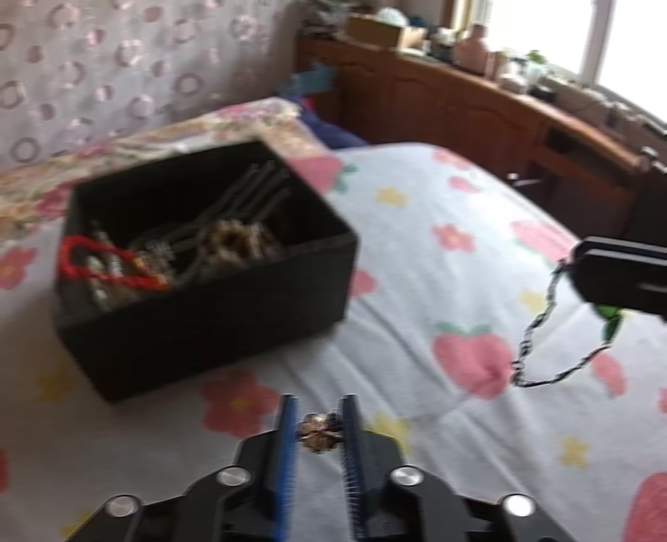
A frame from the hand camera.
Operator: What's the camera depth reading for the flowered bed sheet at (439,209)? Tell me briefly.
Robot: Somewhere near 0.296 meters.
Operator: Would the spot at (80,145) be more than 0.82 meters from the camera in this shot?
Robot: yep
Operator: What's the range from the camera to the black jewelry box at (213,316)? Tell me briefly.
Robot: 0.138 meters, roughly.
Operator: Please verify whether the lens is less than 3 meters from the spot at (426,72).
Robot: yep
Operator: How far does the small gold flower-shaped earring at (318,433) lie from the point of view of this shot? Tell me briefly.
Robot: Depth: 0.117 meters.
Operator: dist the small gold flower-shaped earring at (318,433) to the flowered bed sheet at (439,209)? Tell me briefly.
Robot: 0.229 meters
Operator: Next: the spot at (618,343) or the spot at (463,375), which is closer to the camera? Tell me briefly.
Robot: the spot at (463,375)
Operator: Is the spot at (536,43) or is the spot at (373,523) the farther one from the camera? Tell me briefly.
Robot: Probably the spot at (536,43).
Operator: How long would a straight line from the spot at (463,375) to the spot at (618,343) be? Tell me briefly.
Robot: ~0.146 meters
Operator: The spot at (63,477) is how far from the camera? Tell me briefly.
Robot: Around 0.106 meters.
